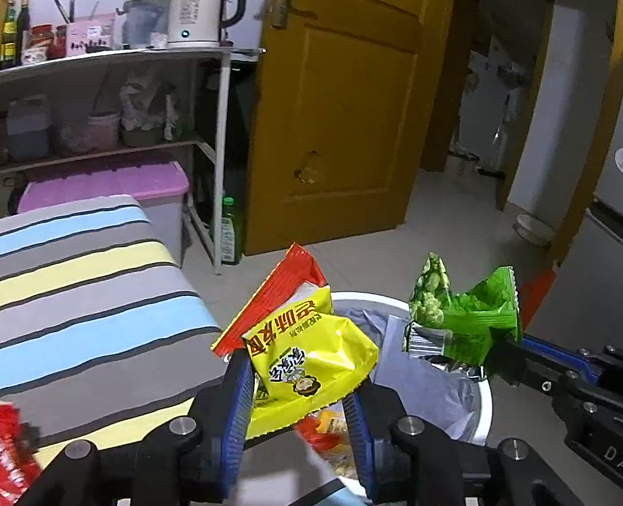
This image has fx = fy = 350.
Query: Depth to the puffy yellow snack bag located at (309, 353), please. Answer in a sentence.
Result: From where the picture was taken, the puffy yellow snack bag located at (309, 353) is about 10.2 centimeters away.
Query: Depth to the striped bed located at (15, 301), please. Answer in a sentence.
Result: From where the picture was taken, the striped bed located at (15, 301) is about 24.1 centimeters away.
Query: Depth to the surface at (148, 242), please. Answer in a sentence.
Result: From where the picture was taken, the surface at (148, 242) is about 36.2 centimeters away.
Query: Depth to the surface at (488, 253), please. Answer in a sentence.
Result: From where the picture was taken, the surface at (488, 253) is about 167.1 centimeters away.
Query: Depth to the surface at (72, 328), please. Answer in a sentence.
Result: From where the picture was taken, the surface at (72, 328) is about 23.7 centimeters away.
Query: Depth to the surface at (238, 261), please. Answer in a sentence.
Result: From where the picture was taken, the surface at (238, 261) is about 124.7 centimeters away.
